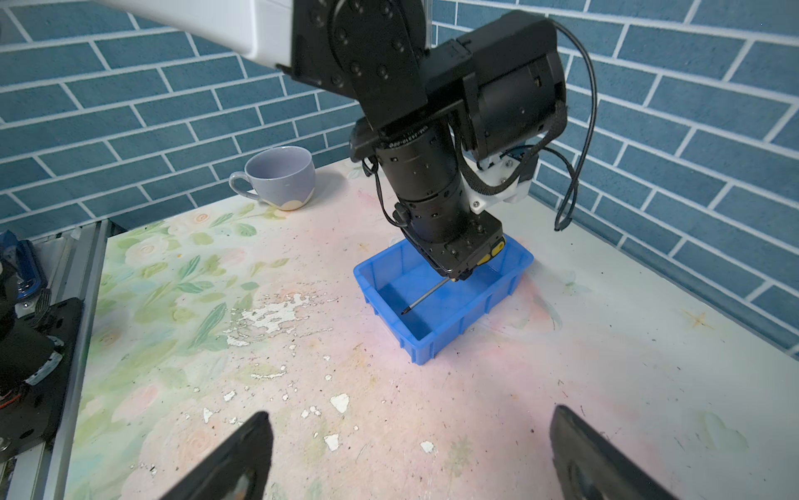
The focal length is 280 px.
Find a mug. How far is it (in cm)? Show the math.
Pixel: (289, 179)
Opposite edges: (246, 162), (314, 187)
Size in the image = sqrt((314 - 246)^2 + (187 - 162)^2) = 72 px
Actual size: about 13.8 cm
Distance from the camera = focal length * actual size / size in the image = 280 * 13.8 / 72 = 53.7 cm
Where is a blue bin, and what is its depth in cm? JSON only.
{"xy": [395, 276], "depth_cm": 41.7}
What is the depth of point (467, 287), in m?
0.41
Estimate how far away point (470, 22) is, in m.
0.54
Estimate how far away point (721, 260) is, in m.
0.36
